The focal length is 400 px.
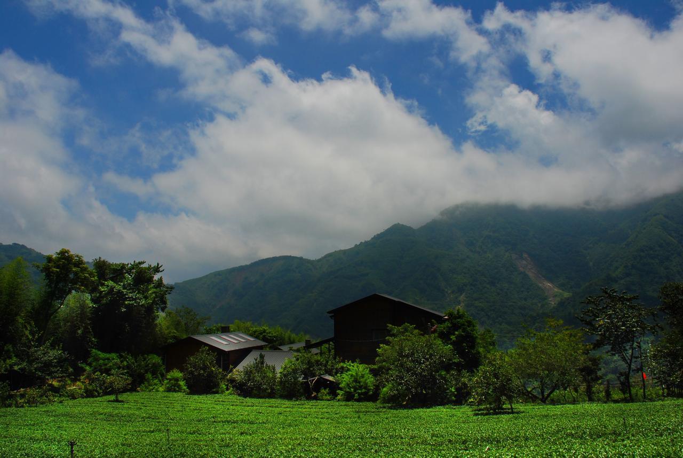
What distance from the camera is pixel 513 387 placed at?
2014cm

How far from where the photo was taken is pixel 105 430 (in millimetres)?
16484

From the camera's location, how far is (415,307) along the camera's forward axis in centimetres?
3406

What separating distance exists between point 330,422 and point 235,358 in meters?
22.1

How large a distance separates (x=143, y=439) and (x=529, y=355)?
23.9m

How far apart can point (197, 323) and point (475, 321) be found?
5552cm

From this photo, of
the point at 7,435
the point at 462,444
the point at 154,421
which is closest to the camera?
the point at 462,444

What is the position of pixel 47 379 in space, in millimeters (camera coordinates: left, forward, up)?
(21599, 29453, -11005)

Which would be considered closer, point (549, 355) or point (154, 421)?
point (154, 421)

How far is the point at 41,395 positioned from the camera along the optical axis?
26.3 m

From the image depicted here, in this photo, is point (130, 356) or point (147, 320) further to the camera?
point (147, 320)

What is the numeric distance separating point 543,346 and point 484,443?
62.8 feet

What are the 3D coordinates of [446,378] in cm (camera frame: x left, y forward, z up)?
(-656, 2512, -932)

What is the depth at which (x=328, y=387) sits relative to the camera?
3000cm

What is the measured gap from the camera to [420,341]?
25.2 meters

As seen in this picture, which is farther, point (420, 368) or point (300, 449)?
point (420, 368)

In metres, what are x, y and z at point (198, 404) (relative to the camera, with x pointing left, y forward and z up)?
(8.73, 24.53, -10.70)

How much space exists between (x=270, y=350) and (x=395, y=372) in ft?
58.2

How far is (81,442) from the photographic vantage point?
1419 centimetres

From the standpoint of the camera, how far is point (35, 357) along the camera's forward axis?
2891 cm

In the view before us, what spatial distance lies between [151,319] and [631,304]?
140ft

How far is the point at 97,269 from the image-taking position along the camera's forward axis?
140ft

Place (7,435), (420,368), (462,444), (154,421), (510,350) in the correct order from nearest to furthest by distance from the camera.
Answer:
(462,444) → (7,435) → (154,421) → (420,368) → (510,350)
